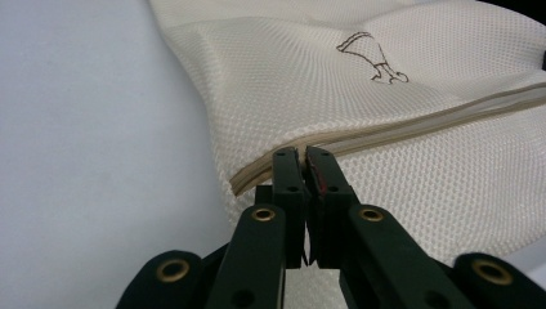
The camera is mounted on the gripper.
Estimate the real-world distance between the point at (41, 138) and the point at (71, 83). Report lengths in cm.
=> approx. 5.7 centimetres
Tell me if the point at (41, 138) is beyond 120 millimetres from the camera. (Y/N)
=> Y
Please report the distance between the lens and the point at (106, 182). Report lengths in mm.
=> approx. 177 millimetres
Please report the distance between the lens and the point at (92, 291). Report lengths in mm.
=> approx. 141 millimetres
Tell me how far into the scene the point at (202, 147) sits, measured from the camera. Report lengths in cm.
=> approx. 20.9 centimetres
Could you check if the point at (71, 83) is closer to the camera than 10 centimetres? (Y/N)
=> N
